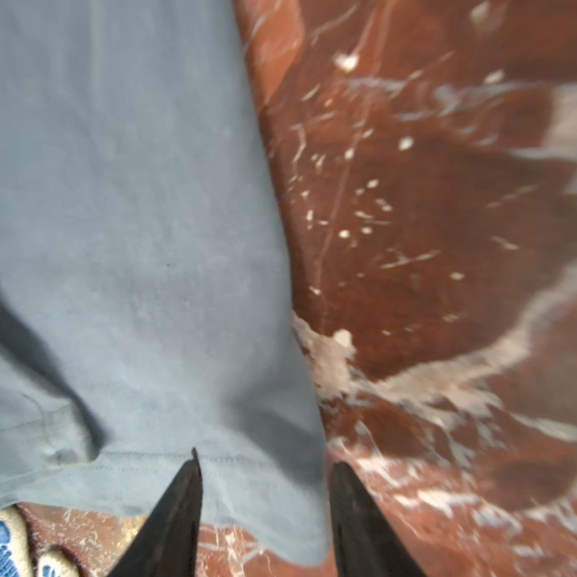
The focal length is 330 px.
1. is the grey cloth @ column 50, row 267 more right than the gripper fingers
no
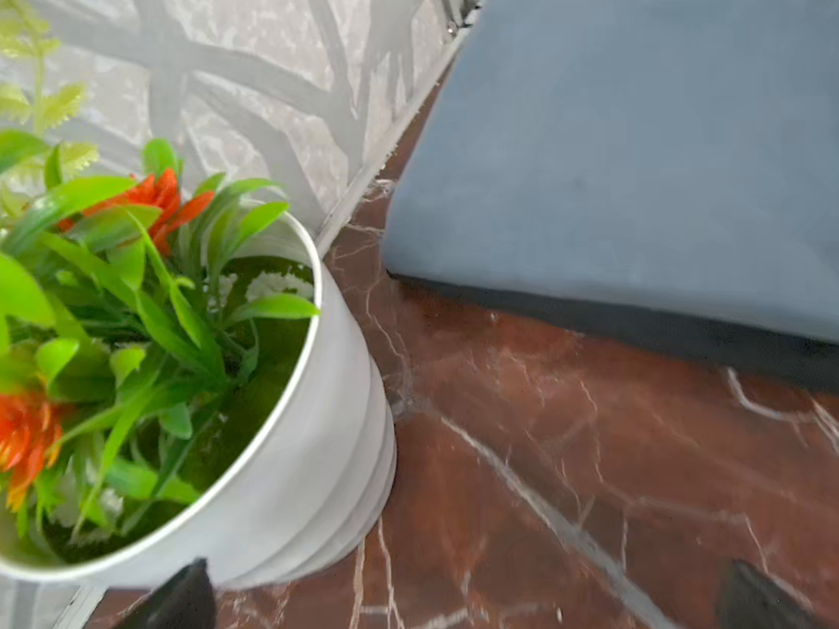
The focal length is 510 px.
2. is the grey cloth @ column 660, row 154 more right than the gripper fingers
yes
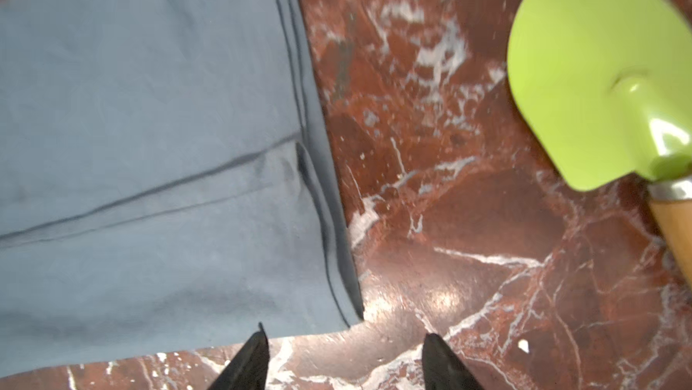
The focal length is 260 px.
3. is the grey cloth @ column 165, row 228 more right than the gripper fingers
no
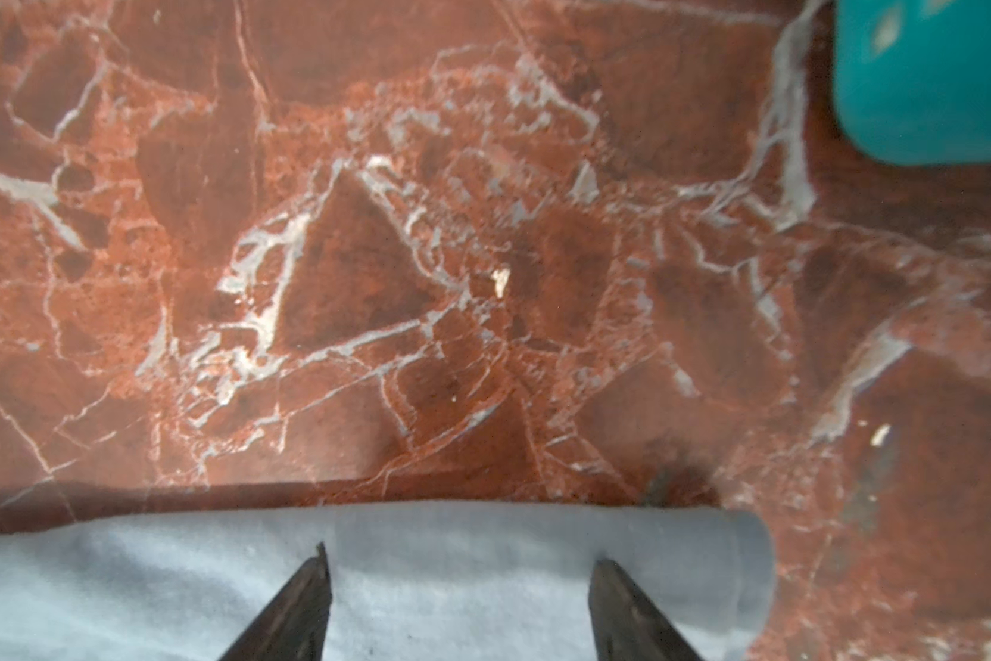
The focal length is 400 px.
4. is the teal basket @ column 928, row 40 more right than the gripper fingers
yes
